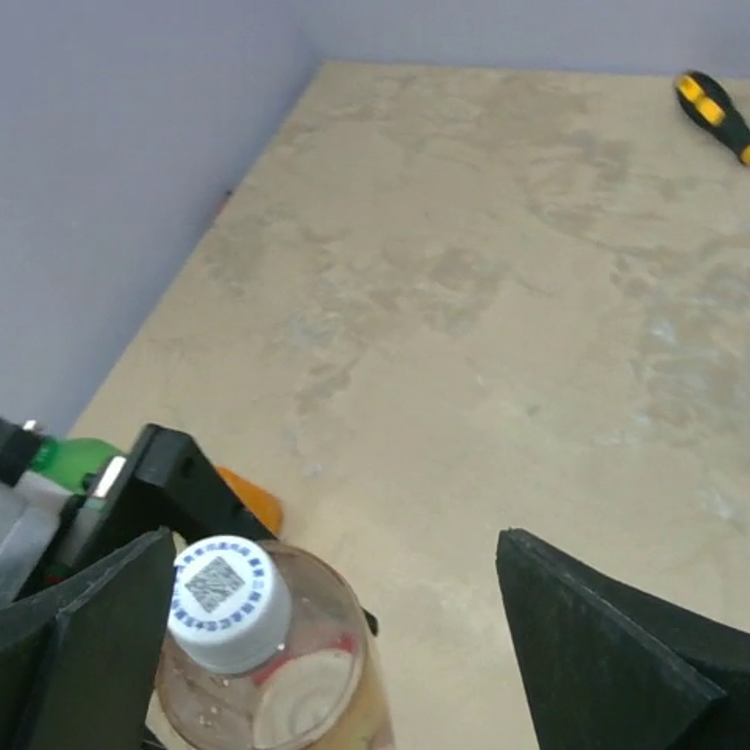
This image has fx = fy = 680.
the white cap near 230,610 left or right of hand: left
